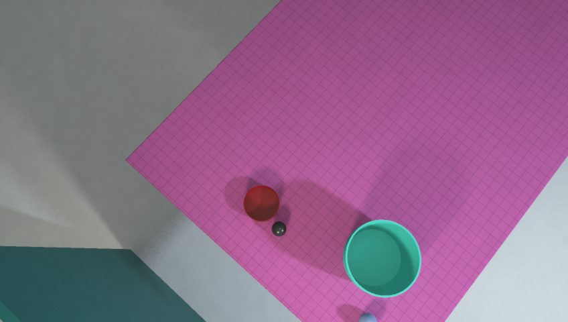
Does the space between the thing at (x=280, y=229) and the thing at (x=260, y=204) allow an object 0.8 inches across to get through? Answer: no
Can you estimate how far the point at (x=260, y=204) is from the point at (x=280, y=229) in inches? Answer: around 3.4 inches
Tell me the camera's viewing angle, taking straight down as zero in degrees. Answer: around 12°
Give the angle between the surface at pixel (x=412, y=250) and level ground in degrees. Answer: around 87°
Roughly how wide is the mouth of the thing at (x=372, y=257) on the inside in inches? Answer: around 6.1 inches
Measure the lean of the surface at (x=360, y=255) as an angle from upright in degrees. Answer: around 90°
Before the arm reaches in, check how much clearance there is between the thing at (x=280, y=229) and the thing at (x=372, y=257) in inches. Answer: around 5.5 inches
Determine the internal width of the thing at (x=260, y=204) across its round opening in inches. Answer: around 3.3 inches
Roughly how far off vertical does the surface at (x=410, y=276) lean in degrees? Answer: around 3°
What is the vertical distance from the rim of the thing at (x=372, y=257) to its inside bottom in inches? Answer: around 4.0 inches
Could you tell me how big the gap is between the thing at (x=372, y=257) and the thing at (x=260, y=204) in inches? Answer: around 6.8 inches
